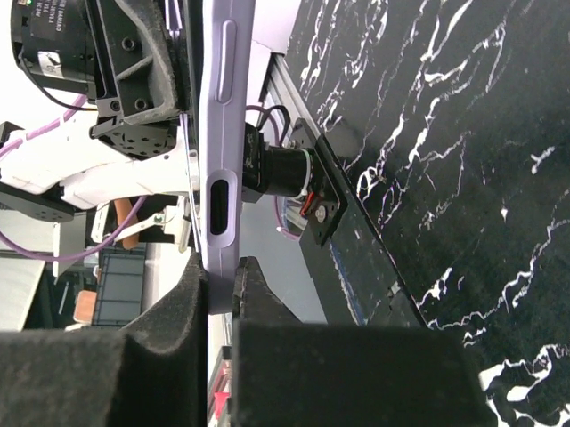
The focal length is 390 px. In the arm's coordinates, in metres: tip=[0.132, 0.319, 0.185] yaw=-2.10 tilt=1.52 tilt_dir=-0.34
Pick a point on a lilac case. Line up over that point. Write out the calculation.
Lilac case: pixel (223, 133)
Going straight down, the gripper lands at: (562, 292)
Error right in the picture ≈ 0.064 m (measured in the arm's xy plane; from this camera angle, the point appears left of the landing spot)
Error up in the picture ≈ 0.007 m
Picture right, in the arm's axes = (cos(yaw), sin(yaw)) = (cos(-2.10), sin(-2.10)) = (-0.505, -0.863)
Picture up, in the arm's axes = (-sin(yaw), cos(yaw)) = (0.863, -0.505)
Move = error right · picture right + error up · picture up = 0.064 · (-0.505, -0.863) + 0.007 · (0.863, -0.505) = (-0.026, -0.059) m
Target = tip + move = (0.132, 0.319) + (-0.026, -0.059) = (0.106, 0.260) m
Distance to move = √((-0.026)² + (-0.059)²) = 0.064 m
Lined up already (within 0.02 m)? 0.064 ≥ 0.02, so no
